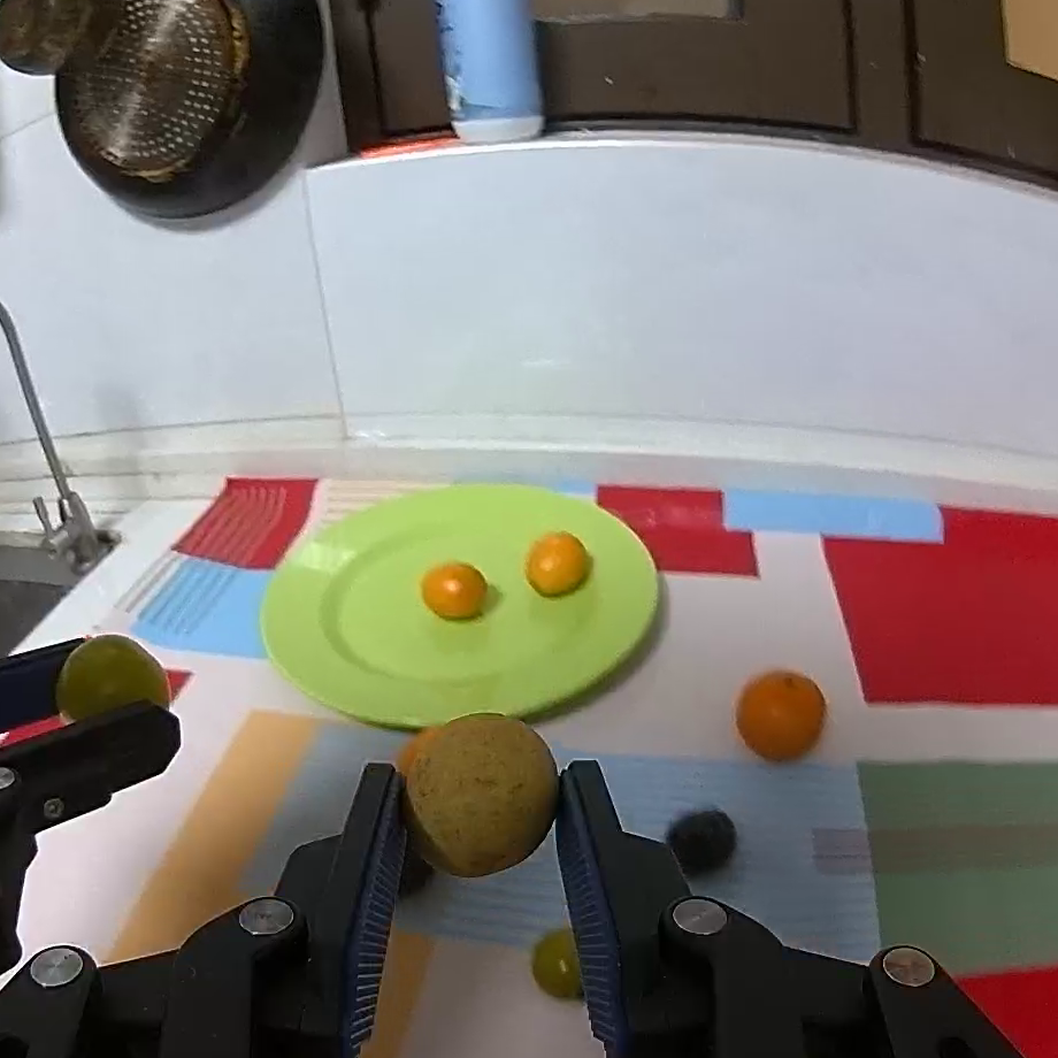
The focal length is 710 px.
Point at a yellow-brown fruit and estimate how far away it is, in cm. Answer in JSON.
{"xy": [481, 809], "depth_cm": 10.8}
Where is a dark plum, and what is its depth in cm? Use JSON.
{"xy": [703, 836], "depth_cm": 24.1}
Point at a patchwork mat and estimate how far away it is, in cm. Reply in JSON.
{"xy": [986, 606], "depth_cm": 35.1}
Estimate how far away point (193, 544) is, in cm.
47.5
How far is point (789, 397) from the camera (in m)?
0.421
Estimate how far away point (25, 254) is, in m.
0.472
